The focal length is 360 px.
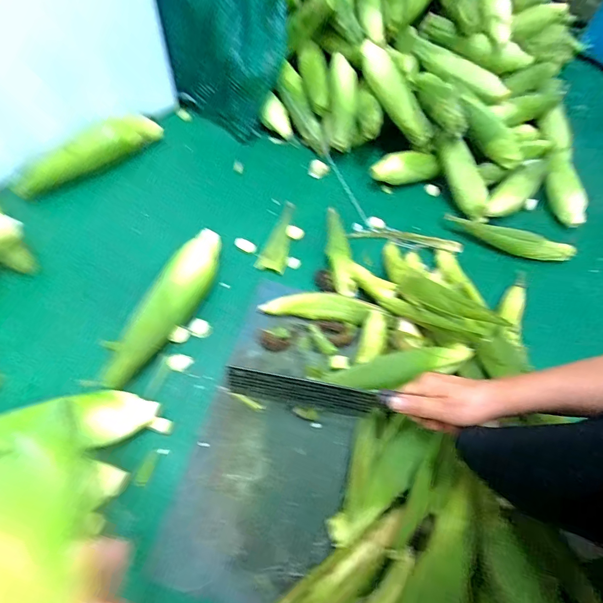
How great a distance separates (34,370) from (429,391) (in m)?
0.562

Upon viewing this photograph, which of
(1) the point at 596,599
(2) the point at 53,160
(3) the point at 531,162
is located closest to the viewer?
(1) the point at 596,599

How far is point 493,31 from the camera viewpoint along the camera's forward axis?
0.733 metres

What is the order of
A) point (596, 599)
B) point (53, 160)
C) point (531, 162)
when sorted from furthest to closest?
point (531, 162), point (53, 160), point (596, 599)

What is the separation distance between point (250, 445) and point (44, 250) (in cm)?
49.7

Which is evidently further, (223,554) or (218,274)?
(218,274)

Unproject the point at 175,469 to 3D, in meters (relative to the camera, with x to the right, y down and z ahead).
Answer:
(-0.170, 0.226, 0.482)

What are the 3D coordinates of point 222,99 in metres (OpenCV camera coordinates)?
(-0.177, -0.454, 0.804)

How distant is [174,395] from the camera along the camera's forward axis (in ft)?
1.735

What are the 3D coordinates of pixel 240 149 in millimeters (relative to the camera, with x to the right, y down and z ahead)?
(-135, -337, 795)

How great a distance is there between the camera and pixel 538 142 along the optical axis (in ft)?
2.702

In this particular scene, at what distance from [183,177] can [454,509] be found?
2.448ft

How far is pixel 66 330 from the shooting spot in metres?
0.576

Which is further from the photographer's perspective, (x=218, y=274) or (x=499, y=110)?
(x=499, y=110)

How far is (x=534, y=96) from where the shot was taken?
0.818 meters

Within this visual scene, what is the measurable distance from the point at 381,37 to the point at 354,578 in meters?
0.940

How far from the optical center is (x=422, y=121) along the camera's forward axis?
0.717 m

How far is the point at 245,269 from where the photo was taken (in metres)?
0.643

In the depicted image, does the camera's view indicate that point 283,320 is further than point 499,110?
No

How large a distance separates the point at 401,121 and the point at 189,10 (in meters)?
0.465

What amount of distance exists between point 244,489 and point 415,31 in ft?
3.229

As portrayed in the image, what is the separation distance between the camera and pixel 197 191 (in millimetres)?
747

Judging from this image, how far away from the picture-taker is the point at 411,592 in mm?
371
